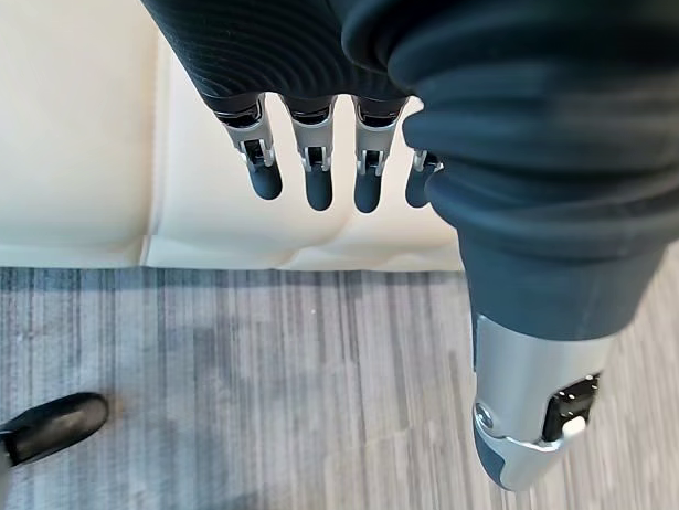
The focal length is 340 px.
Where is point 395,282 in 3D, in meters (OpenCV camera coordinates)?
(0.132, 0.064, 0.803)

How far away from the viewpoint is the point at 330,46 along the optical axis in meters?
0.08

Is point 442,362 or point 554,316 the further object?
point 442,362

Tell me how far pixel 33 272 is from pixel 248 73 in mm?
572

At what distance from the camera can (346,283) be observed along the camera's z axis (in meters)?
0.73

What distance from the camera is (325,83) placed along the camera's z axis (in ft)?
0.29

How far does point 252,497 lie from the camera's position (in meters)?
0.57

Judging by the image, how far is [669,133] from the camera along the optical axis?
4.4cm

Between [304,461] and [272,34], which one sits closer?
[272,34]

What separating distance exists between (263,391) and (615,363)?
1432 millimetres

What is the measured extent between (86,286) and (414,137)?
1.950ft

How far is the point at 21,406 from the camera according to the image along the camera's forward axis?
0.45 meters

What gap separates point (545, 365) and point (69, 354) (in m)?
0.62

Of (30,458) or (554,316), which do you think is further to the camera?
(30,458)

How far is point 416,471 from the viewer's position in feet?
2.46

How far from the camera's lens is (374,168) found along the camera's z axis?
16.3cm

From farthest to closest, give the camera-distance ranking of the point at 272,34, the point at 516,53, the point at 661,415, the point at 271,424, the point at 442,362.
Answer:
the point at 661,415, the point at 442,362, the point at 271,424, the point at 272,34, the point at 516,53

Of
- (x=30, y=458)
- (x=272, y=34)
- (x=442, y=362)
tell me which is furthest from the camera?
(x=442, y=362)

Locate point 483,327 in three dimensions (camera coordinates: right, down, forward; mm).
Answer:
(24, 12, 58)

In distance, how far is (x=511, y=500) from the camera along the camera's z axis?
0.90m

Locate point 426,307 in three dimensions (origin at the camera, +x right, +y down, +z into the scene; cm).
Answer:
(21.5, 13.0, 84.4)

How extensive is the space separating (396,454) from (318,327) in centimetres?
33.7

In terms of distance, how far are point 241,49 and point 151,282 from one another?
55.4 cm
